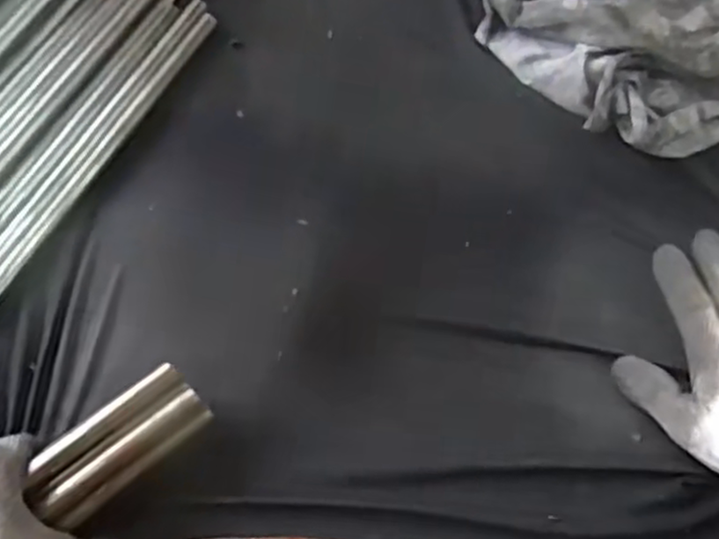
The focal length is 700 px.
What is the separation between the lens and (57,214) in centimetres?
52.6

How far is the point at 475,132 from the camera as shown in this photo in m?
0.527

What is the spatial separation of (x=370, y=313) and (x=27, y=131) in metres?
0.274

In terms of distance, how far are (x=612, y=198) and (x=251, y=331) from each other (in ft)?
0.901

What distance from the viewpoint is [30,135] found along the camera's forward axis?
1.760 ft

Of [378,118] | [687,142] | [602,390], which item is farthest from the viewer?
[378,118]

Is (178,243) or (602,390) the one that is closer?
(602,390)

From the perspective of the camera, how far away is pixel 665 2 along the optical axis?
55.4 centimetres

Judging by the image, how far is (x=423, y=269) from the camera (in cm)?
49.5

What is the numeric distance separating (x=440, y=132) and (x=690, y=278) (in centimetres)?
20.9

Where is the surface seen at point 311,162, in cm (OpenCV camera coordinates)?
(-3.3, -7.7, 53.6)

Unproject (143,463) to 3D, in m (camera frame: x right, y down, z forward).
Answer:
(-0.125, 0.116, 0.420)

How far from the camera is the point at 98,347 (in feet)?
1.598

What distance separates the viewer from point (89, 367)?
48.0 centimetres

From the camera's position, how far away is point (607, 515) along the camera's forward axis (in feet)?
1.334

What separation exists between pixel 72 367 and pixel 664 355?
0.390 m

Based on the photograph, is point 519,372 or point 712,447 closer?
point 712,447

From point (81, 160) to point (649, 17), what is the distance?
1.409 ft

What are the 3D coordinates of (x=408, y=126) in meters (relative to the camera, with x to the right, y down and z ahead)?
(0.040, -0.105, 0.534)

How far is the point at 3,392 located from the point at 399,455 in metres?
0.256

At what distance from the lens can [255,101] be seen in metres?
0.557

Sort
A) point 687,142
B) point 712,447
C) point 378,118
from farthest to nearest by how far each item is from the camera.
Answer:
point 378,118
point 687,142
point 712,447

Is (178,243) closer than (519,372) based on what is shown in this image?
No
